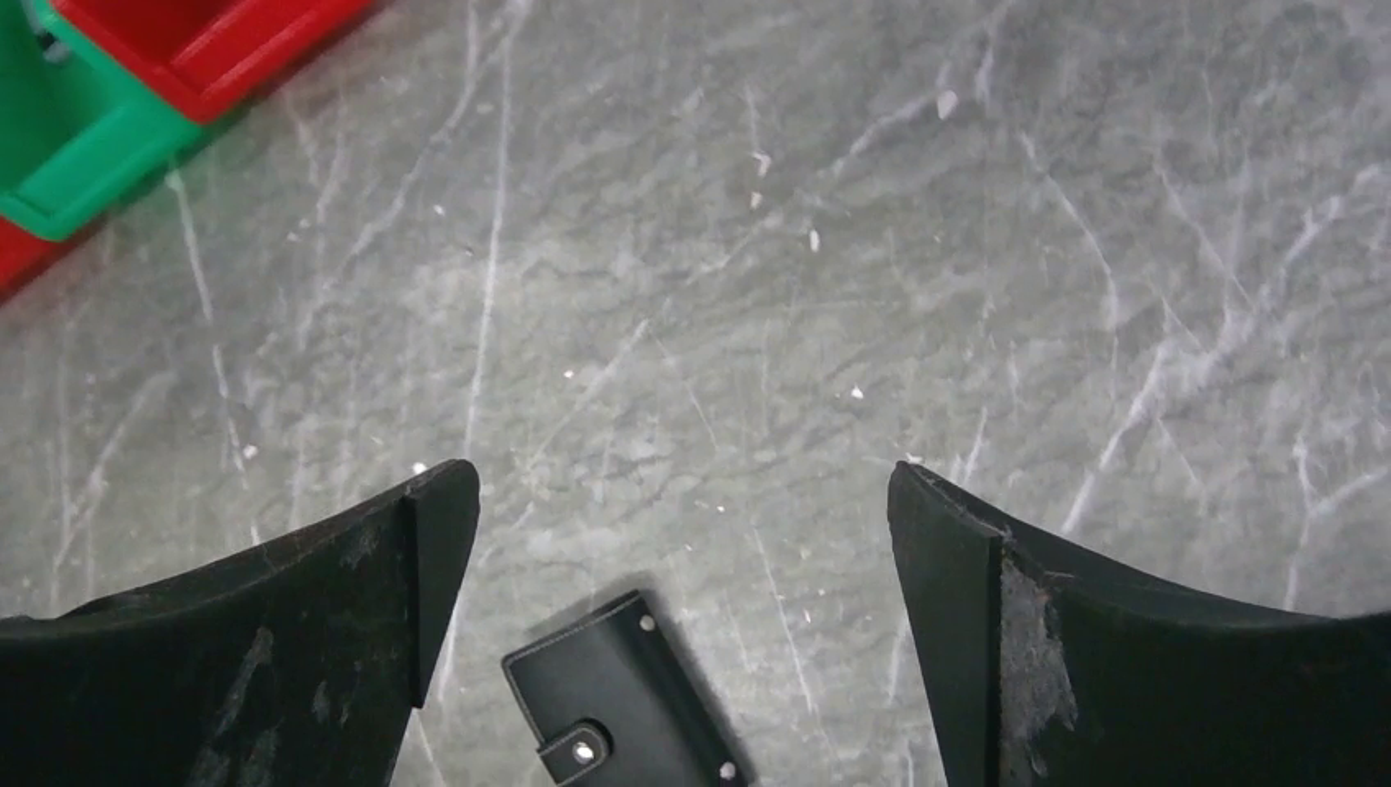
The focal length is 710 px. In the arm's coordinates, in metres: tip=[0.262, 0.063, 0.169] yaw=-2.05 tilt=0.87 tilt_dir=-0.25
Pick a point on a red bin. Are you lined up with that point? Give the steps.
Red bin: pixel (205, 48)
Going straight down, the gripper lands at: (798, 419)
Offset right in the image ~ -0.279 m
Offset up in the image ~ 0.176 m
Image right, in the arm's axes = (cos(yaw), sin(yaw)) = (cos(-2.05), sin(-2.05)) = (-0.461, -0.887)
Image up, in the arm's axes = (-sin(yaw), cos(yaw)) = (0.887, -0.461)
Move = offset right * image right + offset up * image up = -0.279 * (-0.461, -0.887) + 0.176 * (0.887, -0.461) = (0.285, 0.166) m
Target = tip + move = (0.262, 0.063) + (0.285, 0.166) = (0.547, 0.229) m
Distance to move = sqrt(0.285**2 + 0.166**2) = 0.330 m
Lined up (within 0.02 m)? 0.330 >= 0.02, so no
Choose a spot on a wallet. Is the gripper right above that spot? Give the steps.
Wallet: pixel (625, 728)
Going straight down, the gripper lands at: (798, 419)
Offset right in the image ~ -0.075 m
Offset up in the image ~ -0.138 m
Image right, in the arm's axes = (cos(yaw), sin(yaw)) = (cos(-2.05), sin(-2.05)) = (-0.461, -0.887)
Image up, in the arm's axes = (-sin(yaw), cos(yaw)) = (0.887, -0.461)
Move = offset right * image right + offset up * image up = -0.075 * (-0.461, -0.887) + (-0.138) * (0.887, -0.461) = (-0.088, 0.130) m
Target = tip + move = (0.262, 0.063) + (-0.088, 0.130) = (0.174, 0.193) m
Distance to move = sqrt((-0.088)**2 + 0.130**2) = 0.157 m
Lined up (within 0.02 m)? 0.157 >= 0.02, so no
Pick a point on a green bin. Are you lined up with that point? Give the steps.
Green bin: pixel (94, 131)
Going straight down, the gripper lands at: (798, 419)
Offset right in the image ~ -0.349 m
Offset up in the image ~ 0.142 m
Image right, in the arm's axes = (cos(yaw), sin(yaw)) = (cos(-2.05), sin(-2.05)) = (-0.461, -0.887)
Image up, in the arm's axes = (-sin(yaw), cos(yaw)) = (0.887, -0.461)
Move = offset right * image right + offset up * image up = -0.349 * (-0.461, -0.887) + 0.142 * (0.887, -0.461) = (0.287, 0.244) m
Target = tip + move = (0.262, 0.063) + (0.287, 0.244) = (0.549, 0.307) m
Distance to move = sqrt(0.287**2 + 0.244**2) = 0.377 m
Lined up (within 0.02 m)? 0.377 >= 0.02, so no
